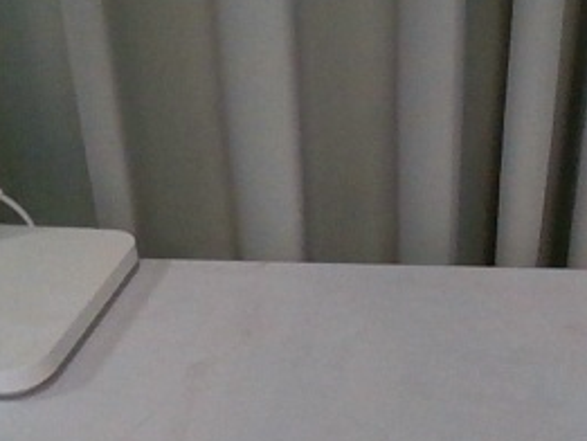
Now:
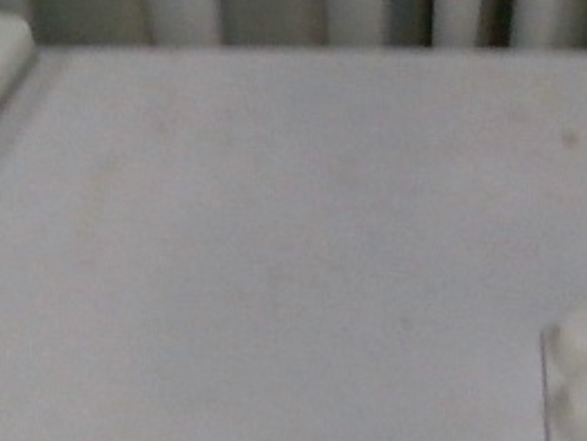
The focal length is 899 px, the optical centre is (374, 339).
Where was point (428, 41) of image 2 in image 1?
[492, 263]
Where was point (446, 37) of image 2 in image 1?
[508, 259]
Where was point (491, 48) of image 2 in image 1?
[550, 268]
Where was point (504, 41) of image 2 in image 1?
[563, 263]
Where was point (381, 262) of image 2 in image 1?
out of view
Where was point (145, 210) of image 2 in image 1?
[232, 411]
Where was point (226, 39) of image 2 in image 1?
[307, 257]
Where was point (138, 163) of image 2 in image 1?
[226, 366]
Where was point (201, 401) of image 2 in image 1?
out of view
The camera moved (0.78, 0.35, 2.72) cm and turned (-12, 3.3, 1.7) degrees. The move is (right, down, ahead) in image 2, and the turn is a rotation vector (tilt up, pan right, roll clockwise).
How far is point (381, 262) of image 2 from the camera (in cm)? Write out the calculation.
In image 1: out of view, so can't triangulate
Depth by eye ≈ 36.0 cm
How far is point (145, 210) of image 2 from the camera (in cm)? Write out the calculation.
In image 1: (232, 411)
Lens distortion: small
With the camera's turn undone = (232, 411) rotated by (12, -3.3, -1.7) degrees = (177, 227)
Parallax in x = 177 − 145 = 32 px
Pixels from centre = 177 − 374 = -197 px
Depth = (focal length × move right − pixels from centre × move ahead) / parallax = (899 × 0.78 − (-197) × 2.72) / 32 = (701.22 − (-535.84)) / 32 = 1237.06 / 32 = 38.7 cm
